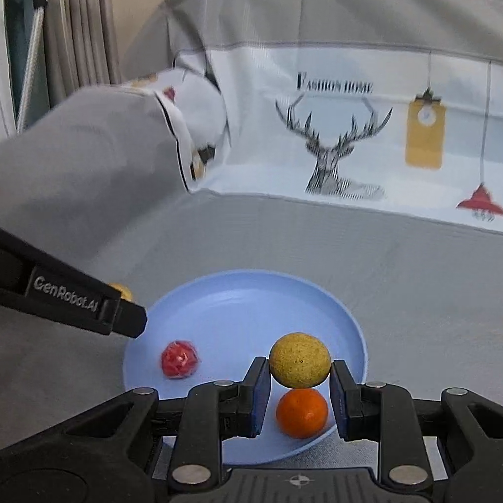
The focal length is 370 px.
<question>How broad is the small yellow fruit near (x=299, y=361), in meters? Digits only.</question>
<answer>0.024</answer>
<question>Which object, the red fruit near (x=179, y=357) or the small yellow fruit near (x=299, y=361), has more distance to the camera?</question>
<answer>red fruit</answer>
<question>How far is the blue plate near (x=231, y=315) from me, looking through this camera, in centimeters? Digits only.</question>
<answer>35.0</answer>
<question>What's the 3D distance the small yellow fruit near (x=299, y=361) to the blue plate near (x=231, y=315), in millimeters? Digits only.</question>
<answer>222</answer>
